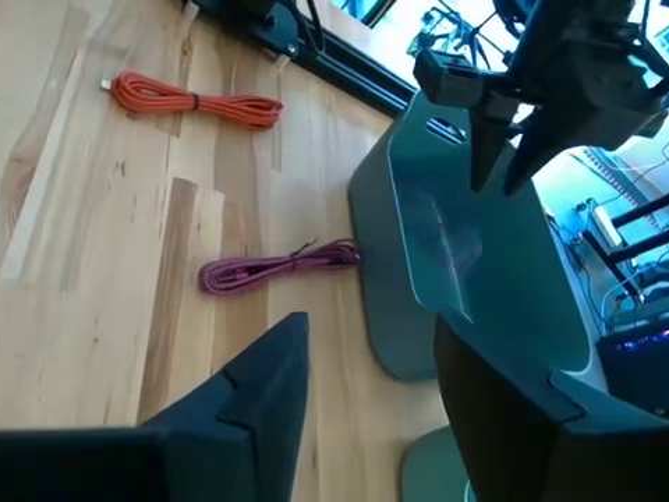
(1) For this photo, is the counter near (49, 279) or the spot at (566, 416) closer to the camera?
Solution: The spot at (566, 416).
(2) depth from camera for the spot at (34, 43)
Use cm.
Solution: 32.9 centimetres.
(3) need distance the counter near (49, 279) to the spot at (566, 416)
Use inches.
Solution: 11.4 inches.
